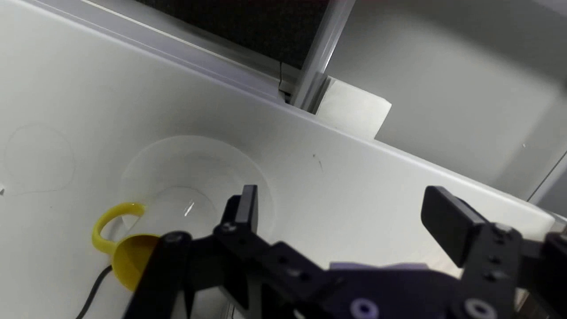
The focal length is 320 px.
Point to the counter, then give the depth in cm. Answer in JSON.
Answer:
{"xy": [301, 186], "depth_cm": 38.7}

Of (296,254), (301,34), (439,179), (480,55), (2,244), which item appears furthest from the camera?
(301,34)

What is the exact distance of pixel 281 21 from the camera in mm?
1075

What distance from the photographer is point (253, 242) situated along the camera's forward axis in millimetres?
108

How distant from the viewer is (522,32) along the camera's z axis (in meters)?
0.512

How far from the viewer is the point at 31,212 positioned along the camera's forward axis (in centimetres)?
40.3

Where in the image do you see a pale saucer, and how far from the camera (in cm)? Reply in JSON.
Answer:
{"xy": [191, 144], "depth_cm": 35.0}

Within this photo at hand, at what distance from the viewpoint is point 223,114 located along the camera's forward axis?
352mm

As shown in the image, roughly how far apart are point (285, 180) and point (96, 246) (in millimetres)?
206

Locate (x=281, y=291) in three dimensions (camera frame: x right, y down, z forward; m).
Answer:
(-0.001, 0.035, 0.086)

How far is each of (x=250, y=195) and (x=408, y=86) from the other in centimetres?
48.1

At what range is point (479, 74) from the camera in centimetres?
53.8

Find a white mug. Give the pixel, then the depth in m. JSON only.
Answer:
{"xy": [181, 210], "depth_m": 0.345}

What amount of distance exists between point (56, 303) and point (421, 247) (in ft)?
1.675

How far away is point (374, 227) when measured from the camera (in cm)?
40.8

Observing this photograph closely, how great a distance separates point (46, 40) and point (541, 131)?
74.3 cm

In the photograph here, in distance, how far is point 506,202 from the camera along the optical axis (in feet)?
1.316

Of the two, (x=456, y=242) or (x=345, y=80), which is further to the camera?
(x=345, y=80)

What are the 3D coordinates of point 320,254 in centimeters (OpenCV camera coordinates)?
(4.8, 12.2, 42.4)

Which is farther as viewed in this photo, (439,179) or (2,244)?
(2,244)
